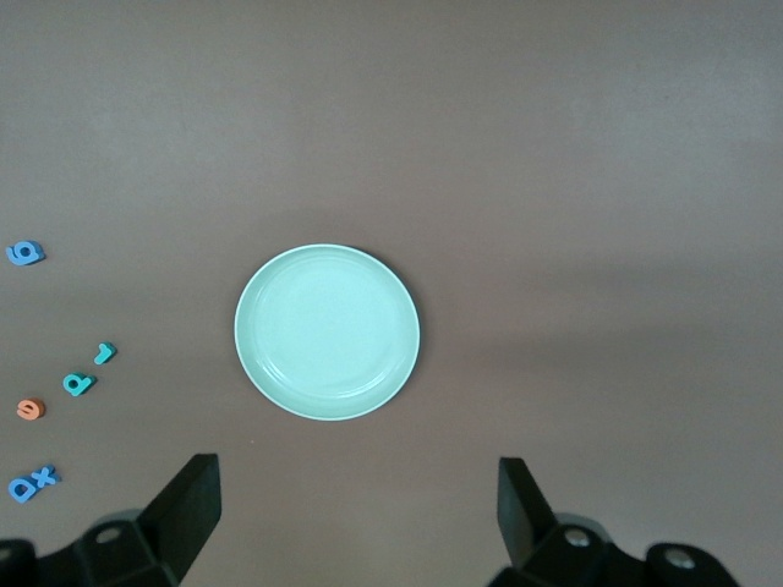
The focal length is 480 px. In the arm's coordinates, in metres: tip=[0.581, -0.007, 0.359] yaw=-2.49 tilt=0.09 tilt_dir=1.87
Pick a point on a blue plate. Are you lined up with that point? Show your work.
Blue plate: at (327, 321)
Where the gripper would land: (391, 285)
Error right in the picture ≈ -0.072 m
Error up in the picture ≈ -0.042 m
Picture right, in the arm's axes = (cos(yaw), sin(yaw)) = (cos(-2.49), sin(-2.49)) = (-0.795, -0.606)
Picture up, in the arm's axes = (-sin(yaw), cos(yaw)) = (0.606, -0.795)
Move = error right × picture right + error up × picture up = -0.072 × (-0.795, -0.606) + (-0.042) × (0.606, -0.795) = (0.032, 0.077) m
Target = tip + move = (0.581, -0.007) + (0.032, 0.077) = (0.613, 0.070) m
Length of the move = √(0.032² + 0.077²) = 0.083 m
Lined up (within 0.02 m)? 0.083 ≥ 0.02, so no
